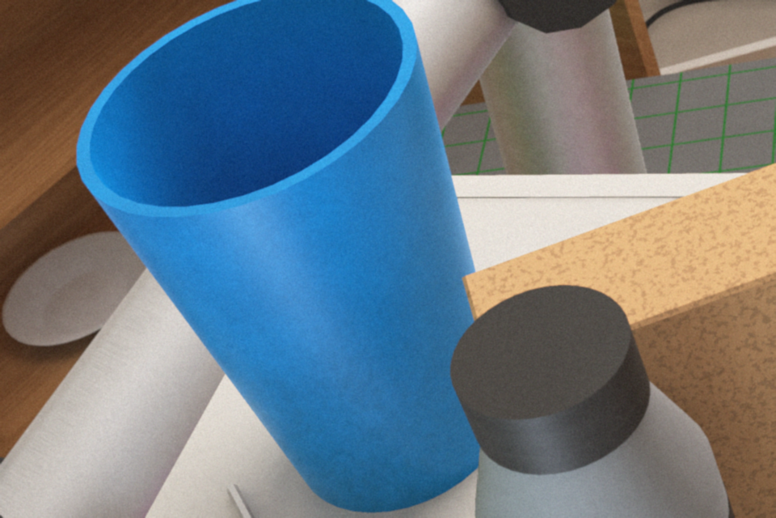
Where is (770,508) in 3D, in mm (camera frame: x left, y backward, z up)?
(-75, -386, -49)

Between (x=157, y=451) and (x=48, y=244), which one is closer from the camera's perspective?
(x=157, y=451)

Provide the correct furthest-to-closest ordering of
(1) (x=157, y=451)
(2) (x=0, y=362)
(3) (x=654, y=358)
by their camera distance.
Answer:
(2) (x=0, y=362), (1) (x=157, y=451), (3) (x=654, y=358)

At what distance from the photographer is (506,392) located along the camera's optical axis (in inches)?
12.28

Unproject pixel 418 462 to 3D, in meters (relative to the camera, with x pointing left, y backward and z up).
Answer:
(-0.007, -0.444, -0.046)

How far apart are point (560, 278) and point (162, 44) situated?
0.119m

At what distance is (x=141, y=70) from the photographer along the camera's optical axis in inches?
17.12

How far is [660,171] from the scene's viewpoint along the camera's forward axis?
138.9cm

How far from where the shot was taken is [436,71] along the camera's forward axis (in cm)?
73.2

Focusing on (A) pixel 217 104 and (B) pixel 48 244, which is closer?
(A) pixel 217 104

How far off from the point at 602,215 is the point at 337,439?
0.362 ft

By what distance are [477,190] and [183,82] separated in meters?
0.115

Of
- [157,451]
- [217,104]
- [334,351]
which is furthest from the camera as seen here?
[157,451]

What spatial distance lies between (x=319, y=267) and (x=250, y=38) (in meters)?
0.071

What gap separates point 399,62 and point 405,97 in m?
0.032

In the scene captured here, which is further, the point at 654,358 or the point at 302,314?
the point at 302,314

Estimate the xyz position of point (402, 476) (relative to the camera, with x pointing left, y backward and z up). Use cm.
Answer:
(-0.3, -44.5, -4.9)

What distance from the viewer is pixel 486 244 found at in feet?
1.688

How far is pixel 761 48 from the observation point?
172.4cm

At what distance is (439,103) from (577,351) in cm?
43.0

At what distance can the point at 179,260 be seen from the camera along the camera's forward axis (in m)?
0.399

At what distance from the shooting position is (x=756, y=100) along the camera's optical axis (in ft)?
4.633

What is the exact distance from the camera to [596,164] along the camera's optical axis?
0.820 metres
